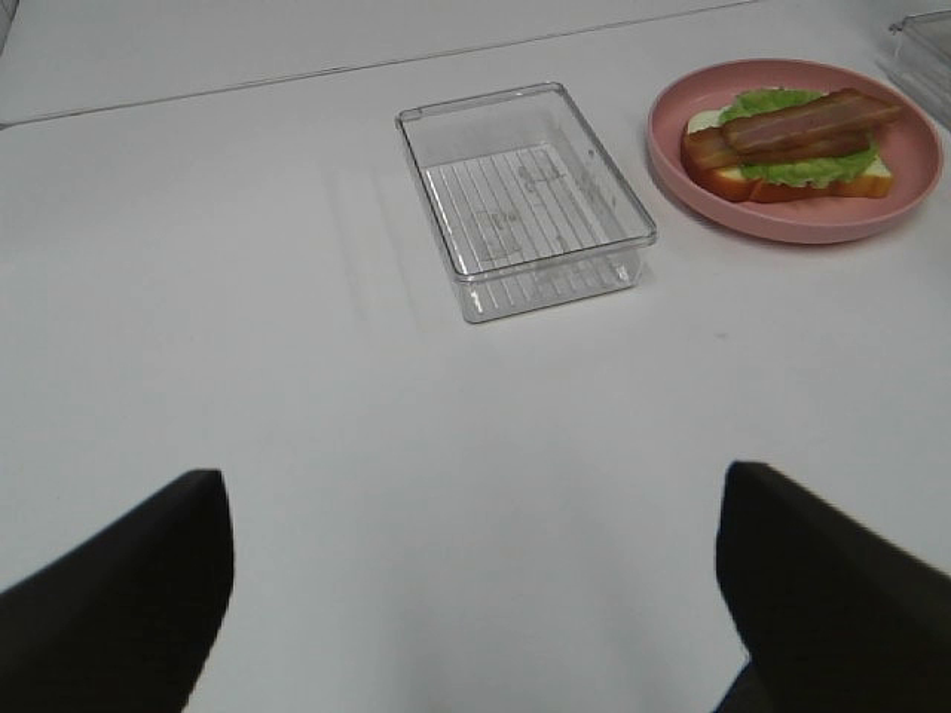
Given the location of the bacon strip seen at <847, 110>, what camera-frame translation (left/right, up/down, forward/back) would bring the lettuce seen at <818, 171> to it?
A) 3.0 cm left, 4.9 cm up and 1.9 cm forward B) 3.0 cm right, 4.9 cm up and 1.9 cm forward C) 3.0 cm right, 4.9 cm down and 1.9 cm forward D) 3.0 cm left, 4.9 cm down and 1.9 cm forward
B)
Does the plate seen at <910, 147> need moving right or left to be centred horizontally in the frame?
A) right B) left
B)
